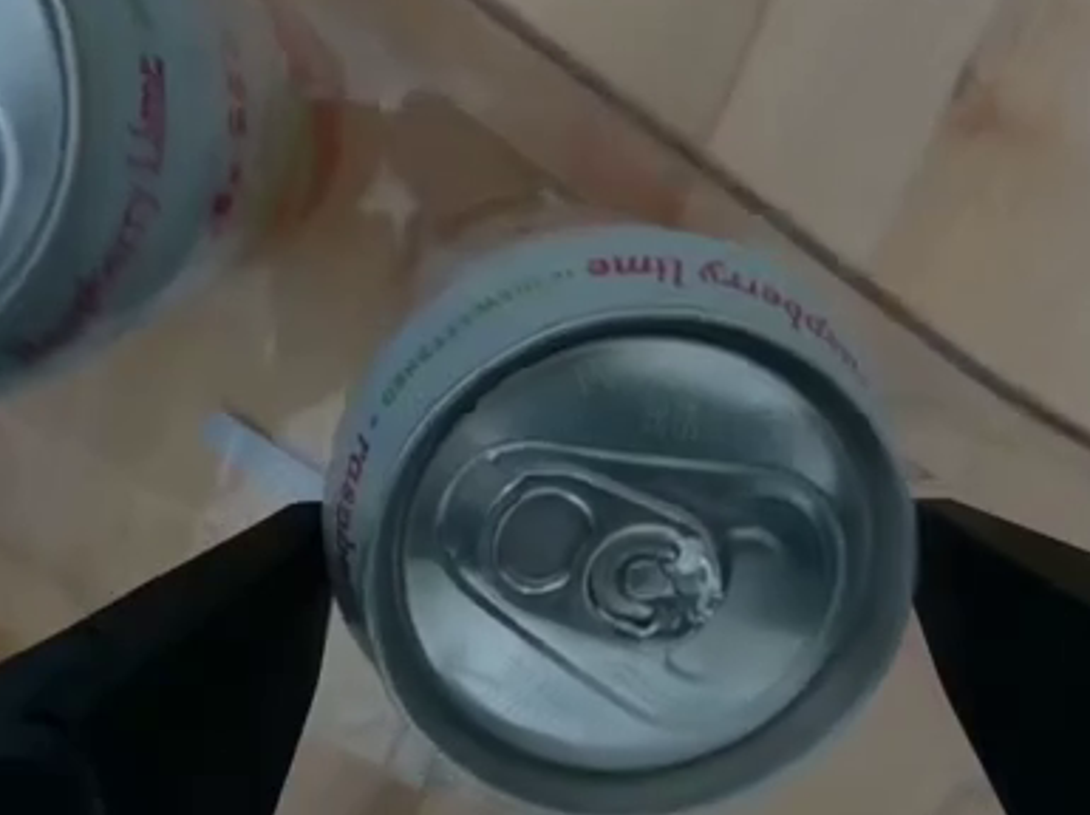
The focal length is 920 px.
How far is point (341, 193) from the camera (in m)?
0.202
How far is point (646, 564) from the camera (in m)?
0.094
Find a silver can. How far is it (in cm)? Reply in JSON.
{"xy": [624, 544], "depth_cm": 9.4}
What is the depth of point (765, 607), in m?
0.096
